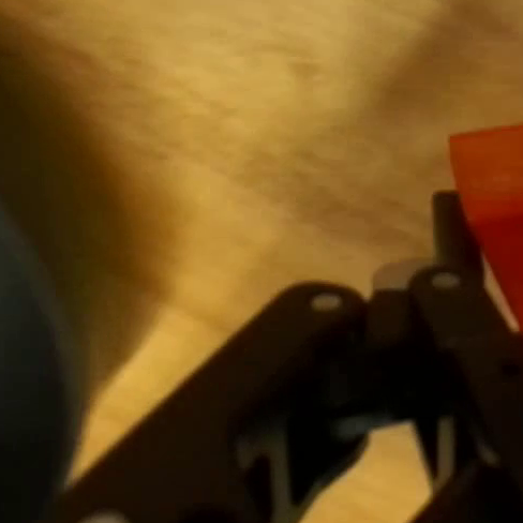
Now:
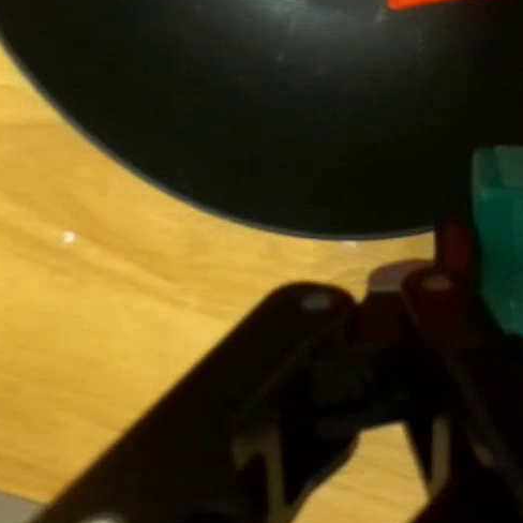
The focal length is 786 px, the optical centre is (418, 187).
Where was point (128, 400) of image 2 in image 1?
out of view
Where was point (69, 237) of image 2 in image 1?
out of view
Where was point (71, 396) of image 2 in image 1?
out of view
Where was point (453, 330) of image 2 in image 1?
on the gripper
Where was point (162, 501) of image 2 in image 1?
on the gripper
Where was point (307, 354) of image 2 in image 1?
on the gripper
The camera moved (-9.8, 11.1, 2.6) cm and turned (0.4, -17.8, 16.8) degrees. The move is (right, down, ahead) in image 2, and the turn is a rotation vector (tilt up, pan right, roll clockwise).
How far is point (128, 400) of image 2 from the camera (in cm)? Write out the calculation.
In image 1: out of view, so can't triangulate
Depth ≈ 34.5 cm
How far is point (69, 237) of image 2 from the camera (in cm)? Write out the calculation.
In image 1: out of view, so can't triangulate
Depth ≈ 31.3 cm
